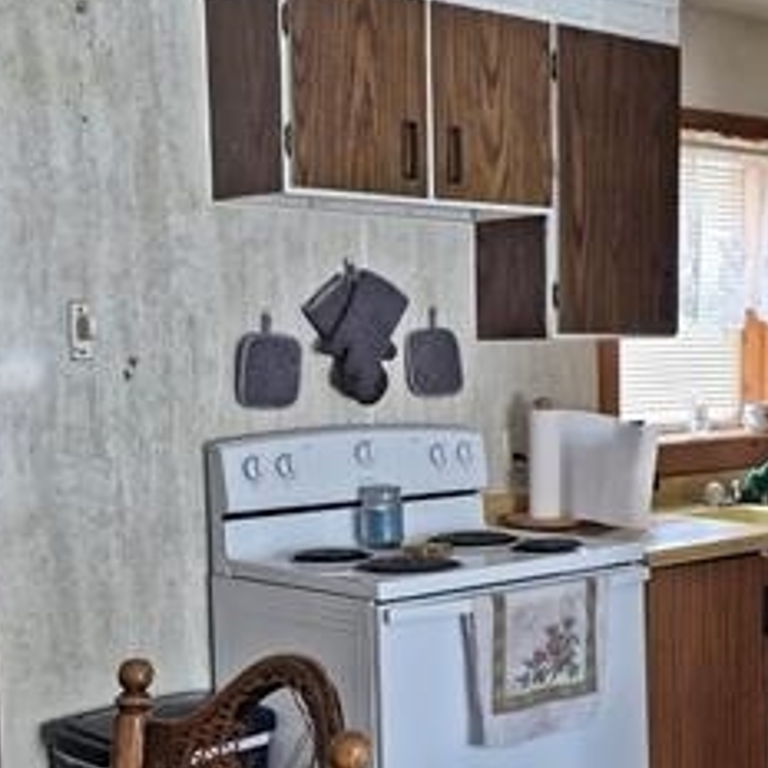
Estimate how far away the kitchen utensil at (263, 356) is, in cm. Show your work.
Opposite edges: (265, 312), (265, 411)
Physical size ≈ 23.4 cm
Size in the image = 411 - 312 = 99 px
Focal length ≈ 1410 px
Depth = focal length × physical size / size in the image = 1410 × 23.4 / 99 = 333.3 cm
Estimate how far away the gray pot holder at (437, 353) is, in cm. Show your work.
Opposite edges: (429, 308), (436, 399)
Physical size ≈ 23.3 cm
Size in the image = √((436 - 429)² + (399 - 308)²) = 91 px
Depth = focal length × physical size / size in the image = 1410 × 23.3 / 91 = 361.0 cm
